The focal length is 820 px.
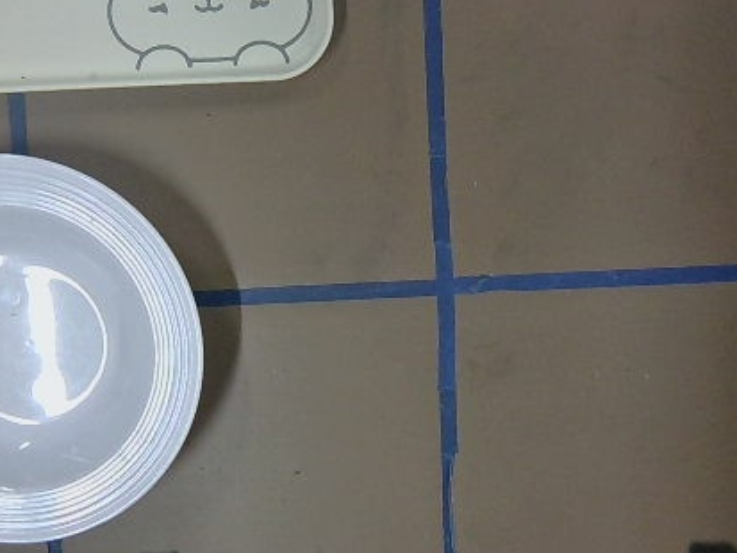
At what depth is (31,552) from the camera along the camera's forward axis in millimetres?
512

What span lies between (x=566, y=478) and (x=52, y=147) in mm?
363

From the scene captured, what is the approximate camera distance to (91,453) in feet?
1.593

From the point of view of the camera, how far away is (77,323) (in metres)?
0.489

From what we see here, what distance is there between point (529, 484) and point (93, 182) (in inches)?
12.13

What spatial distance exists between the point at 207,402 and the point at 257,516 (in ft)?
0.252

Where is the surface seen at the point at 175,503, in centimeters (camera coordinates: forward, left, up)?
(50.6, 11.7, -13.9)

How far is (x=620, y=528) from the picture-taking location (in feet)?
1.651

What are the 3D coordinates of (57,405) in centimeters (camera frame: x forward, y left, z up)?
(49.5, 18.5, -7.7)

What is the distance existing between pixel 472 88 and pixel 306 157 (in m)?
0.104

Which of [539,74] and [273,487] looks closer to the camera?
[539,74]

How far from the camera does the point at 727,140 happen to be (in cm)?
47.3

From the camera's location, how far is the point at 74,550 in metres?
0.511

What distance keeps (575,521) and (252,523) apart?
197 mm

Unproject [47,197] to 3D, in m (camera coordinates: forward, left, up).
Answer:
(0.456, 0.177, 0.044)

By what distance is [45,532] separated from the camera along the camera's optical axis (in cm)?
48.1

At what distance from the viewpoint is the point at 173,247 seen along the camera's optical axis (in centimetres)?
48.7

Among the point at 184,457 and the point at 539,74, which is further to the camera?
the point at 184,457

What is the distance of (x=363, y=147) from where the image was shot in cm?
47.7

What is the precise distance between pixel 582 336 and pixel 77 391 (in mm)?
302
